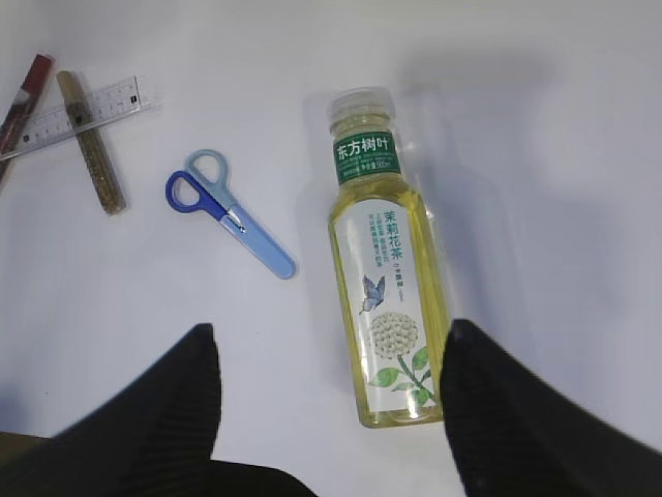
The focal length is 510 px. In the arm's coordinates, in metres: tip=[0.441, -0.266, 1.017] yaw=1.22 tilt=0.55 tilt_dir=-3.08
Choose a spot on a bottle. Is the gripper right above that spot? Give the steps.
Bottle: pixel (396, 320)
Where the gripper would land: (393, 294)
Offset right in the image ~ 0.001 m
Offset up in the image ~ -0.015 m
Image right, in the arm's axes = (cos(yaw), sin(yaw)) = (cos(1.22), sin(1.22)) = (0.344, 0.939)
Image up, in the arm's axes = (-sin(yaw), cos(yaw)) = (-0.939, 0.344)
Move = offset right * image right + offset up * image up = 0.001 * (0.344, 0.939) + (-0.015) * (-0.939, 0.344) = (0.014, -0.004) m
Target = tip + move = (0.441, -0.266) + (0.014, -0.004) = (0.455, -0.270) m
Distance to move = sqrt(0.014**2 + (-0.004)**2) = 0.015 m
Lined up (within 0.02 m)? 0.015 < 0.02, so yes
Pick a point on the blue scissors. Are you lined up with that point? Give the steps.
Blue scissors: pixel (217, 201)
Where the gripper would land: (393, 294)
Offset right in the image ~ -0.137 m
Offset up in the image ~ 0.065 m
Image right, in the arm's axes = (cos(yaw), sin(yaw)) = (cos(1.22), sin(1.22)) = (0.344, 0.939)
Image up, in the arm's axes = (-sin(yaw), cos(yaw)) = (-0.939, 0.344)
Move = offset right * image right + offset up * image up = -0.137 * (0.344, 0.939) + 0.065 * (-0.939, 0.344) = (-0.108, -0.106) m
Target = tip + move = (0.441, -0.266) + (-0.108, -0.106) = (0.333, -0.372) m
Distance to move = sqrt((-0.108)**2 + (-0.106)**2) = 0.151 m
Lined up (within 0.02 m)? 0.151 >= 0.02, so no
